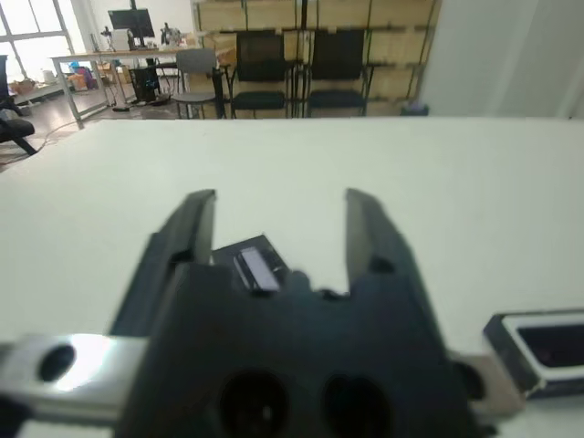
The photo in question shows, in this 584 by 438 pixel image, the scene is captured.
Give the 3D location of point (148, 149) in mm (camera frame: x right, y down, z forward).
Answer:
(-261, -144, 539)

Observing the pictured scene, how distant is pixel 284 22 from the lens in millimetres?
2270

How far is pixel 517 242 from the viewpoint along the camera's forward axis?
309 millimetres

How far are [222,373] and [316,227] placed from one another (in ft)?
0.978

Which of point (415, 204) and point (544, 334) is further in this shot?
point (415, 204)

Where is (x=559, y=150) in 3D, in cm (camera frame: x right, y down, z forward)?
(57.7, -14.5, 53.2)

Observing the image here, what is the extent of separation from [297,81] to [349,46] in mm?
481

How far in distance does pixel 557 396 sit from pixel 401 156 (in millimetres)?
419

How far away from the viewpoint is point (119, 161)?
49.1 cm

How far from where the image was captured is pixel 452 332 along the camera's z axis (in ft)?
0.708

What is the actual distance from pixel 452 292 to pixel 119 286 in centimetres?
31.5

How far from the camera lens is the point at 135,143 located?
0.565 meters

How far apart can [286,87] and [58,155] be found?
2129 millimetres

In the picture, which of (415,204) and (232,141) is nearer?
(415,204)

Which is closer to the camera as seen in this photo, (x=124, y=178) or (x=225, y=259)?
(x=225, y=259)

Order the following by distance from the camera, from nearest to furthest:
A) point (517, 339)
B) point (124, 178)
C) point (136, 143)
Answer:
1. point (517, 339)
2. point (124, 178)
3. point (136, 143)

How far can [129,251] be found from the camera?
0.299 meters

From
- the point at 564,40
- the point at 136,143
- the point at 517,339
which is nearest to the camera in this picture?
the point at 517,339

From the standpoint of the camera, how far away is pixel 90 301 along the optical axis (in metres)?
0.244

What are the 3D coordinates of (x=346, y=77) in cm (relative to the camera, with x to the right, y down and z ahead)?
(55.0, -116.9, 218.4)

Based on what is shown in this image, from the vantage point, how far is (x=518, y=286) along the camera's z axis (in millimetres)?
255

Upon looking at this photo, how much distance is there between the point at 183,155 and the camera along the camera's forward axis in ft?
1.692

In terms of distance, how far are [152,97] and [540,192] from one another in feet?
12.208
